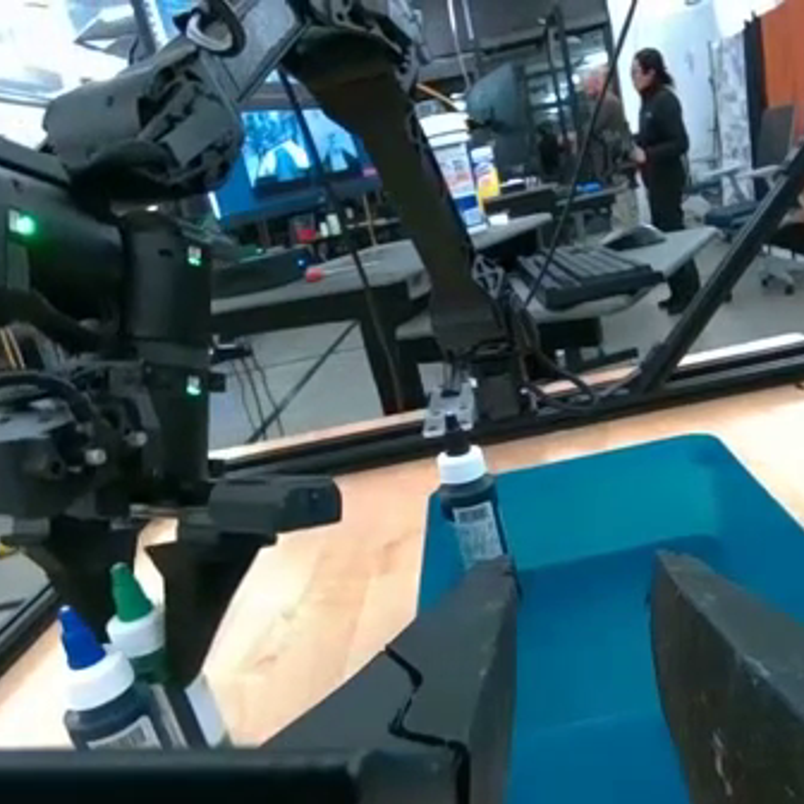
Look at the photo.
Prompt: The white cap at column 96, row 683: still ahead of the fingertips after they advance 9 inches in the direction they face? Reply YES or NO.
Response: NO

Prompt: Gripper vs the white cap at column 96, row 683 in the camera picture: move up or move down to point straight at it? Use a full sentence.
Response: As shown by the wrist cam, the gripper reaches the white cap at column 96, row 683 in aim by moving down.

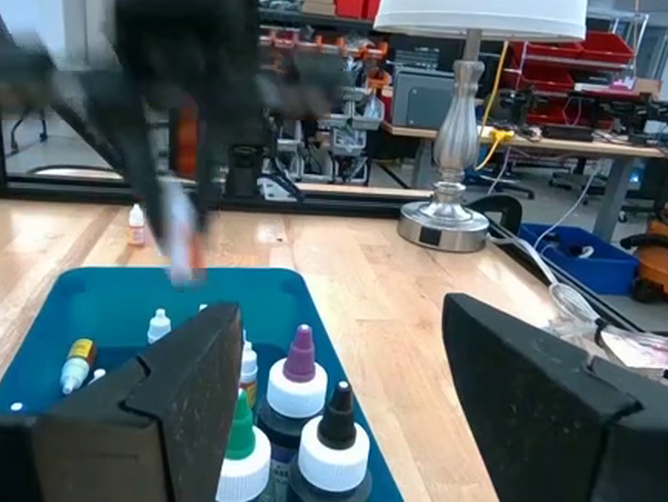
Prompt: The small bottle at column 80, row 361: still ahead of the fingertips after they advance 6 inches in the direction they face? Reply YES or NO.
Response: YES

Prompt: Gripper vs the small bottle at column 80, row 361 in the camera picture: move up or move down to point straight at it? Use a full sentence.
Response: As shown by the wrist cam, the gripper reaches the small bottle at column 80, row 361 in aim by moving down.

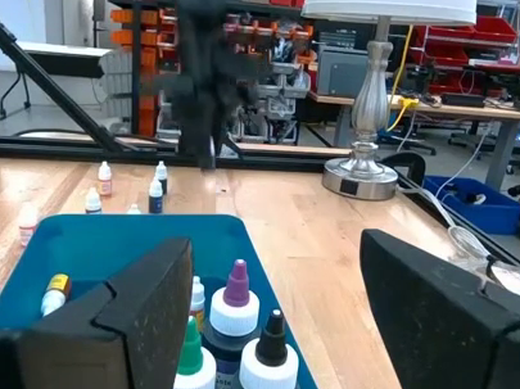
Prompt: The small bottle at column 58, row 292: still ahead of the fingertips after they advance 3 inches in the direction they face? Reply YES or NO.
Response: YES

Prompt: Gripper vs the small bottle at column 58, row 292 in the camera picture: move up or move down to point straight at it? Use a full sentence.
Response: As shown by the wrist cam, the gripper reaches the small bottle at column 58, row 292 in aim by moving down.

